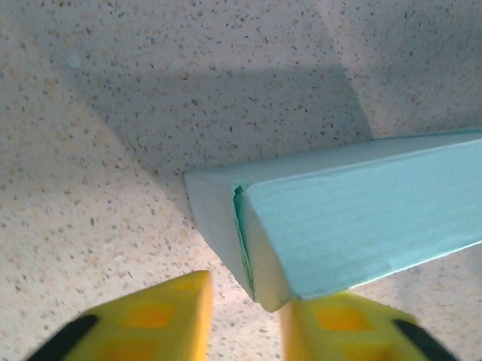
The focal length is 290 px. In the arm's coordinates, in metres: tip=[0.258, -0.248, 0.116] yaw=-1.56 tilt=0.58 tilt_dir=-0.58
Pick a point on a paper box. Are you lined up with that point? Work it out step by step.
Paper box: pixel (305, 226)
Spot straight below the gripper: (236, 278)
Offset right in the image ≈ 0.012 m
Offset up in the image ≈ 0.021 m
Image right, in the arm's axes = (cos(yaw), sin(yaw)) = (cos(-1.56), sin(-1.56)) = (0.011, -1.000)
Image up, in the arm's axes = (-sin(yaw), cos(yaw)) = (1.000, 0.011)
Move = offset right * image right + offset up * image up = 0.012 * (0.011, -1.000) + 0.021 * (1.000, 0.011) = (0.021, -0.012) m
Target = tip + move = (0.258, -0.248) + (0.021, -0.012) = (0.279, -0.260) m
Length of the move = sqrt(0.021^2 + (-0.012)^2) = 0.024 m
Lined up (within 0.02 m)? 0.024 >= 0.02, so no
